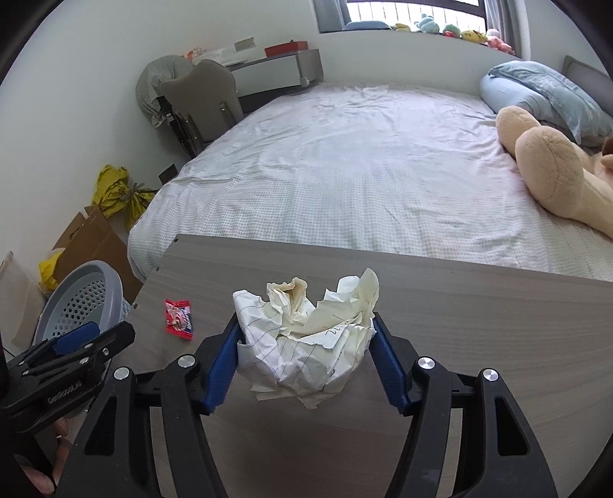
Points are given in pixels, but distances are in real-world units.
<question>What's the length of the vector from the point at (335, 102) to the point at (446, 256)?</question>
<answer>87.6 cm</answer>
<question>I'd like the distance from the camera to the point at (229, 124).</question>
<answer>104.7 cm</answer>
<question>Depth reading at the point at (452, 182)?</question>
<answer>40.0 cm</answer>
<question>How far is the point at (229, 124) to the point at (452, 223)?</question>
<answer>115.5 cm</answer>
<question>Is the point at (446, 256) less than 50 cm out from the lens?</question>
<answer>yep</answer>
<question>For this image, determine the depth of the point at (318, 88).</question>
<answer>112.2 cm</answer>
